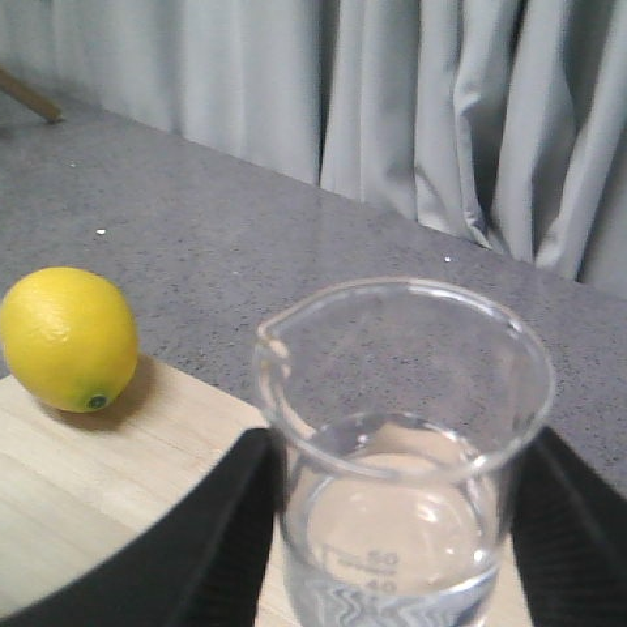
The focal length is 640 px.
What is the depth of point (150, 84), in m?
0.74
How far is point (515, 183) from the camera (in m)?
0.57
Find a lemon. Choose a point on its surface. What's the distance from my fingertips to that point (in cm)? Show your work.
Where the fingertips would meet: at (405, 473), depth ~ 11.7 cm
Lemon: at (64, 320), depth ~ 31.9 cm
Ahead = object depth - fingertip depth = 31.9 - 11.7 = 20.2 cm
Right of the fingertips ~ -16.8 cm
Down from the fingertips ~ -2.1 cm
Distance = sqrt(ahead**2 + right**2 + down**2) = sqrt(20.2**2 + (-16.8)**2 + (-2.1)**2) = 26.4 cm
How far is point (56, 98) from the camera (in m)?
0.79
